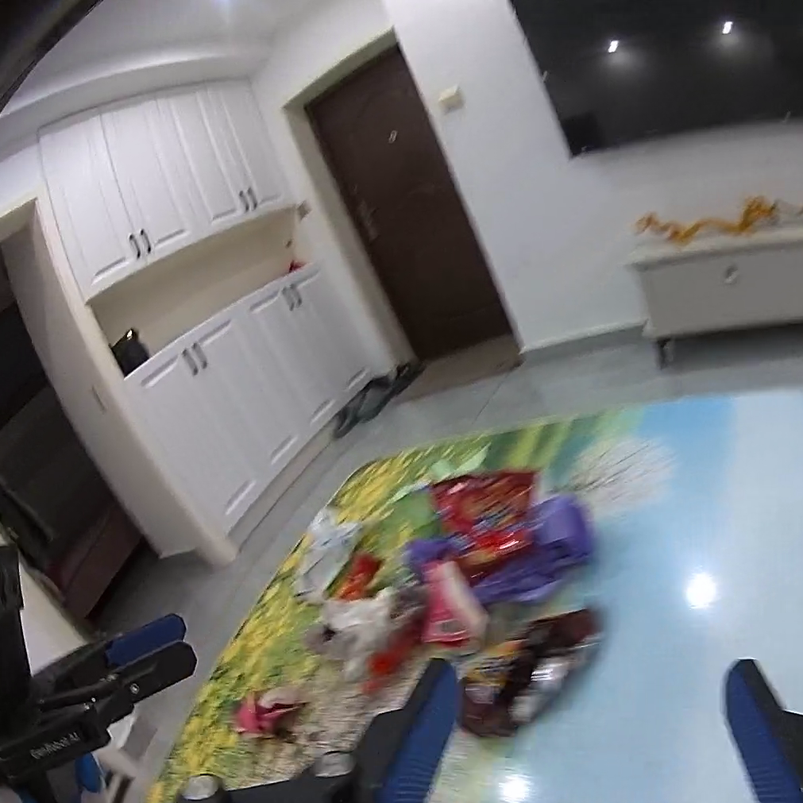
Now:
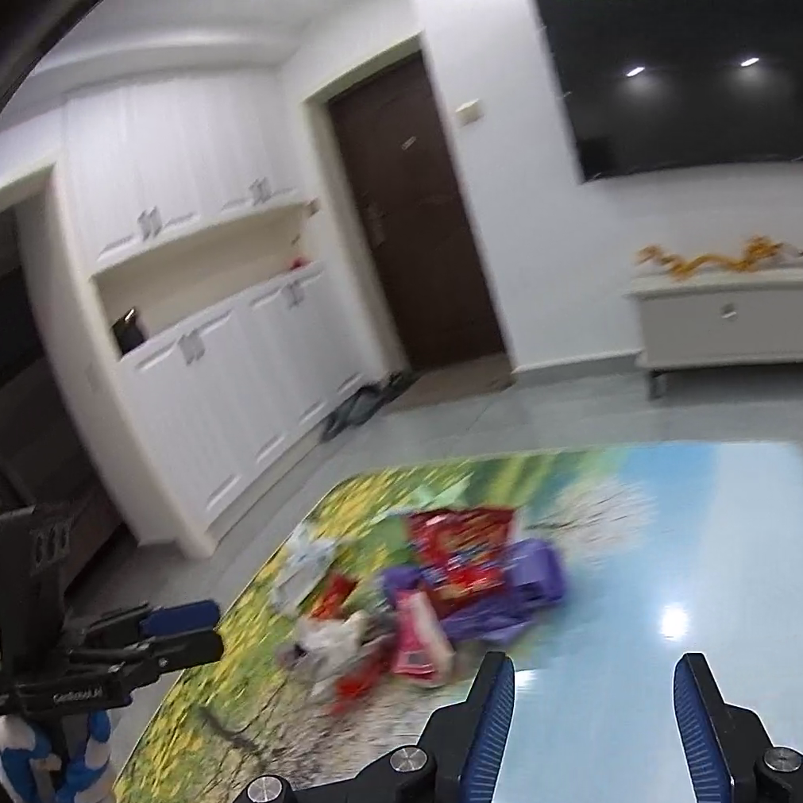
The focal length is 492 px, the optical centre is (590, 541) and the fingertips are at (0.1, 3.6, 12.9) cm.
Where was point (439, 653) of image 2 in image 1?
[471, 619]
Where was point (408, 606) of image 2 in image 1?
[437, 576]
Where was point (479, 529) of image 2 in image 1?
[502, 493]
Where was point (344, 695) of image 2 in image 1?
[377, 671]
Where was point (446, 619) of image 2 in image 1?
[477, 585]
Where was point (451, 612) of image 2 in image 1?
[481, 578]
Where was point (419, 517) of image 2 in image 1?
[441, 486]
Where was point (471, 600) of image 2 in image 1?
[500, 564]
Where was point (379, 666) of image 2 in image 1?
[410, 639]
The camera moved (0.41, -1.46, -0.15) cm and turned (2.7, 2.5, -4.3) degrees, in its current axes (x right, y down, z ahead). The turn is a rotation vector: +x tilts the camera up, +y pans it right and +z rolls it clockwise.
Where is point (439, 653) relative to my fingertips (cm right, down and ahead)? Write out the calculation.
Match in image 1: (471, 619)
Lens distortion: too large to triangulate
Estimated depth ≈ 30.4 cm
Right of the camera ≈ -9.9 cm
Down from the camera ≈ 7.3 cm
Offset = (right, down, depth) - fingertips = (-9.9, 7.3, 30.4) - (0.1, 3.6, 12.9) = (-10.0, 3.7, 17.5) cm
Between the fingers? no
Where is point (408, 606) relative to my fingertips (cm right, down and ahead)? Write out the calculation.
Match in image 1: (437, 576)
Lens distortion: too large to triangulate
Estimated depth ≈ 33.2 cm
Right of the camera ≈ -13.0 cm
Down from the camera ≈ 4.7 cm
Offset = (right, down, depth) - fingertips = (-13.0, 4.7, 33.2) - (0.1, 3.6, 12.9) = (-13.1, 1.1, 20.3) cm
Between the fingers? no
